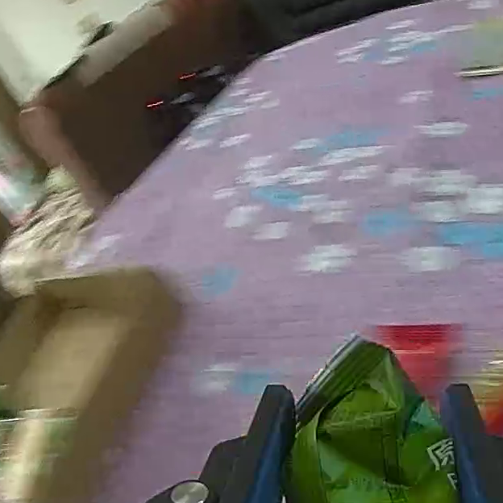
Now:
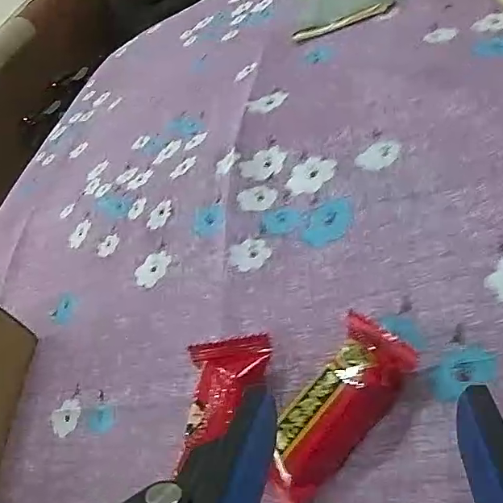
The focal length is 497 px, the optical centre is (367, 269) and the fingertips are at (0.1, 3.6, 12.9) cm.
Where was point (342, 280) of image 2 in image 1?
out of view
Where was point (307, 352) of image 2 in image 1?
[480, 347]
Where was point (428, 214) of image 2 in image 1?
out of view
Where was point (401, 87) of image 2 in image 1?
out of view
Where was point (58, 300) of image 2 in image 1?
[211, 272]
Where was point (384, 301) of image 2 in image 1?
out of view
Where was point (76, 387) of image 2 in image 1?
[228, 352]
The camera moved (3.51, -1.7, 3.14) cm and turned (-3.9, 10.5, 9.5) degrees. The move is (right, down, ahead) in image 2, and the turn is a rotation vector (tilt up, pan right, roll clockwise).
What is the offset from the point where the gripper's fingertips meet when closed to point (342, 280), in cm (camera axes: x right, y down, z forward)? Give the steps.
Match in image 1: out of view, so can't triangulate
Depth by eye: about 19.3 cm
Right of the camera = (x - centre x) * depth / focal length = (342 - 367) * 19.3 / 497 = -1.0 cm
Down from the camera = (y - centre y) * depth / focal length = (280 - 269) * 19.3 / 497 = 0.4 cm
From the fingertips = (right, down, depth) - fingertips = (-1.0, 0.4, 19.3) - (0.1, 3.6, 12.9) = (-1.1, -3.2, 6.4) cm
Between the fingers? no
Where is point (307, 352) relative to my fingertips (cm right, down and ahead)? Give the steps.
Match in image 1: (480, 347)
Lens distortion: small
Without the rotation = (480, 347) rotated by (3.9, -10.5, -9.5) degrees = (395, 300)
Shift in x = 395 - 307 = 88 px
Pixels from centre = 395 - 367 = 28 px
Depth = (focal length * move right - pixels from centre * move ahead) / shift = (497 * 3.51 - 28 * 3.14) / 88 = (1744.47 - 87.92) / 88 = 1656.55 / 88 = 18.8 cm
Right of the camera = (x - centre x) * depth / focal length = (307 - 367) * 18.8 / 497 = -2.3 cm
Down from the camera = (y - centre y) * depth / focal length = (352 - 269) * 18.8 / 497 = 3.1 cm
From the fingertips = (right, down, depth) - fingertips = (-2.3, 3.1, 18.8) - (0.1, 3.6, 12.9) = (-2.4, -0.5, 5.9) cm
Between the fingers? no
